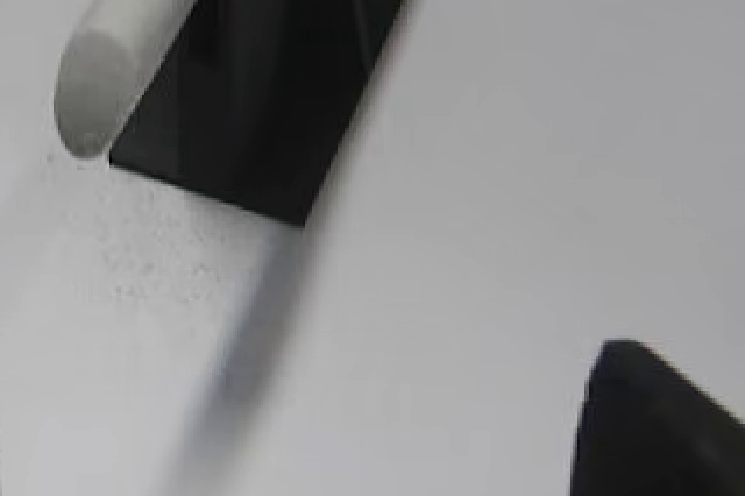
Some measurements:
<question>So how far away from us is the knife stand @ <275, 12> in this picture? No need to be exact.</question>
<answer>389 millimetres</answer>
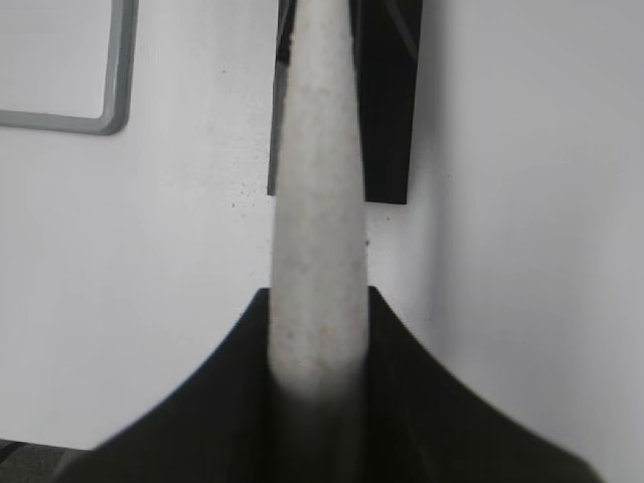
<question>So how far away from us is the white handle @ <317, 243> in this picture? No need to be exact.</question>
<answer>83 millimetres</answer>
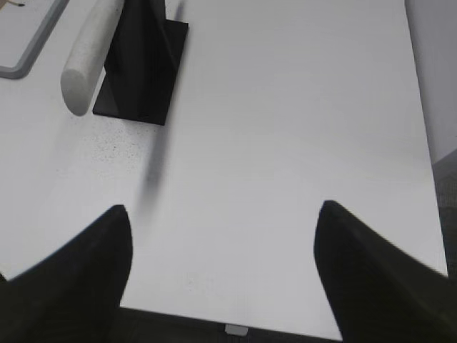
<question>So how far away from us is the stand @ <143, 71> in this picture? No need to be exact.</question>
<answer>368 millimetres</answer>
